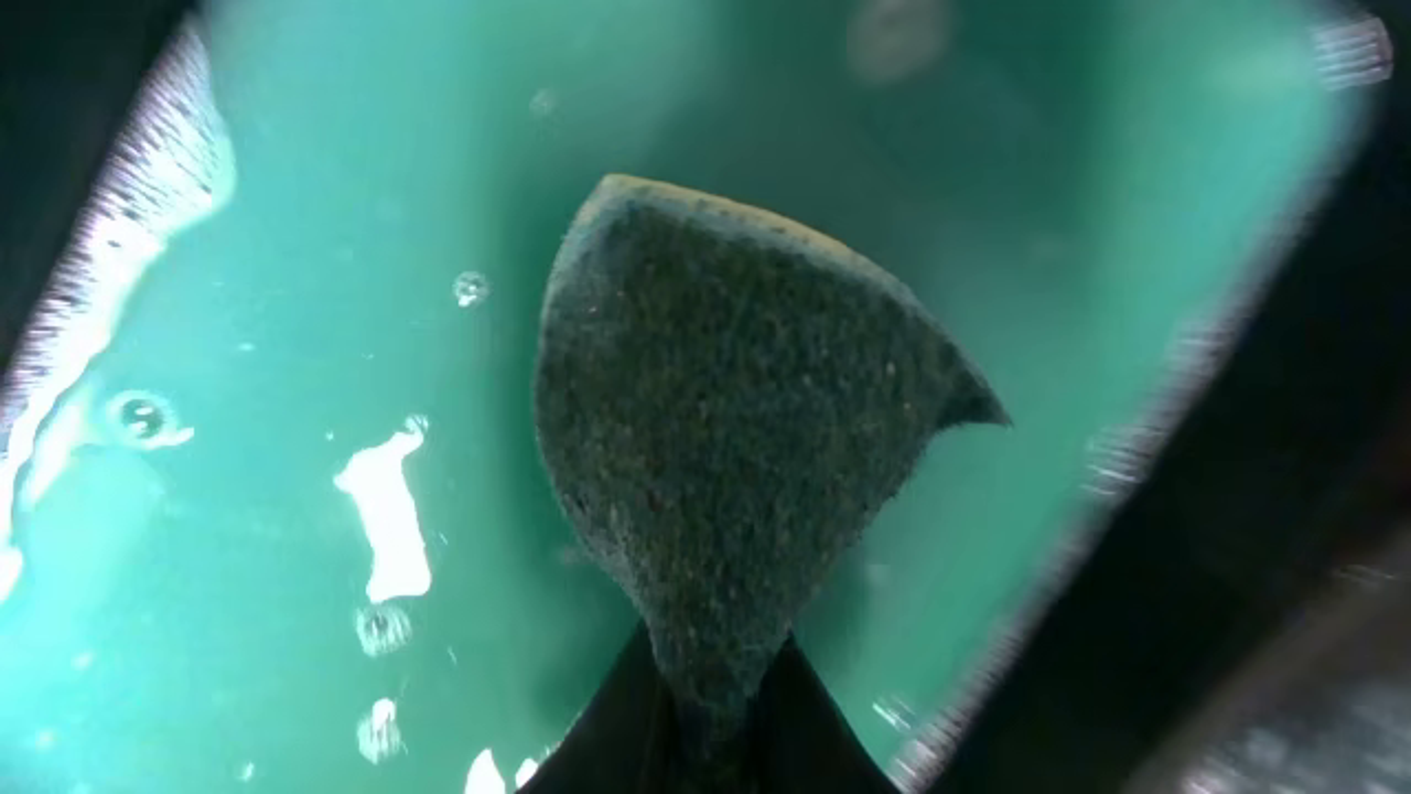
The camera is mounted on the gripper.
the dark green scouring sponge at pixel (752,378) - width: 46 millimetres
